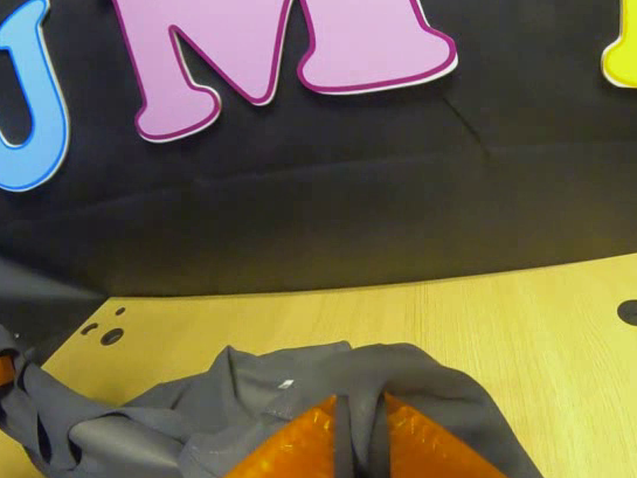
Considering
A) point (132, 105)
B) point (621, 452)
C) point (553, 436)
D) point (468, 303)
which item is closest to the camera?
point (621, 452)

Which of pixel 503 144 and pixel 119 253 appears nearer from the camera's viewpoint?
pixel 503 144

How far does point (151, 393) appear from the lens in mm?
438

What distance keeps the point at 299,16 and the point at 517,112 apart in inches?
9.24

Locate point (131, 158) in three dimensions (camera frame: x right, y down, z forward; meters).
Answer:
(-0.242, -0.116, 0.431)

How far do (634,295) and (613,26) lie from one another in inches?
14.27

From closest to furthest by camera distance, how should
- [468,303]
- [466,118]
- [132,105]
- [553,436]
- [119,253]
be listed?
[553,436] → [466,118] → [132,105] → [468,303] → [119,253]

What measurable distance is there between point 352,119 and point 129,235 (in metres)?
0.404

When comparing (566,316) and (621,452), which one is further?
(566,316)

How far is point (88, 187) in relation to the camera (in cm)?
47.7

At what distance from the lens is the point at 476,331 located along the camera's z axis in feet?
1.334

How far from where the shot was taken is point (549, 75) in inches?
10.97

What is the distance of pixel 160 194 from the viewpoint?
1.540 feet

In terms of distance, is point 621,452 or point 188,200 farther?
point 188,200

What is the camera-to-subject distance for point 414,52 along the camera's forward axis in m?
0.295

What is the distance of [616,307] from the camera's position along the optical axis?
1.124 ft

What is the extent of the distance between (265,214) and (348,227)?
10.6 centimetres

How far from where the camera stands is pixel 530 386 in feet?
1.006

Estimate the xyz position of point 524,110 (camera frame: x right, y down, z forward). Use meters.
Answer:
(0.200, -0.146, 0.311)

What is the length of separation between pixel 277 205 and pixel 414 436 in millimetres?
382

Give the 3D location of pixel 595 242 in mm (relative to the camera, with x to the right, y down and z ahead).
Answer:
(374, 5, 409)

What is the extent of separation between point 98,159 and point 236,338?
1.153 feet

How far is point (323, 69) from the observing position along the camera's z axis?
12.67 inches
